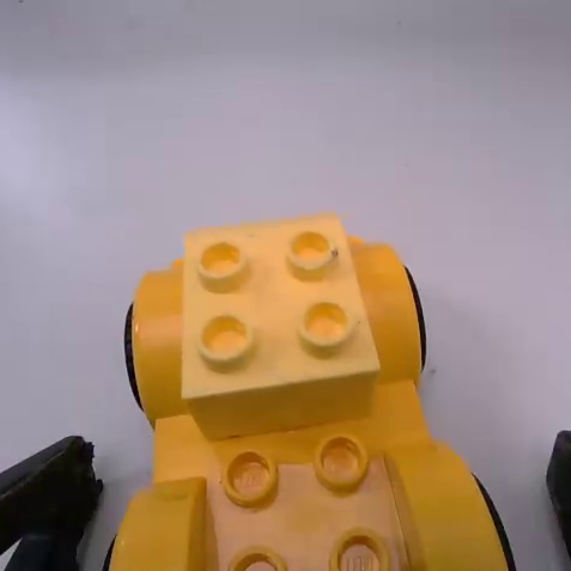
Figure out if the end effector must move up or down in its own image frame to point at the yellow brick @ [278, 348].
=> Up
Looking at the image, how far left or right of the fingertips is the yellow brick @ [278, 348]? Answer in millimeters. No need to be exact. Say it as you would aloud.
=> Left by seven millimetres
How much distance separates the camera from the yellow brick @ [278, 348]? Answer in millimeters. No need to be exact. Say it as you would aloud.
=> Seventy-nine millimetres
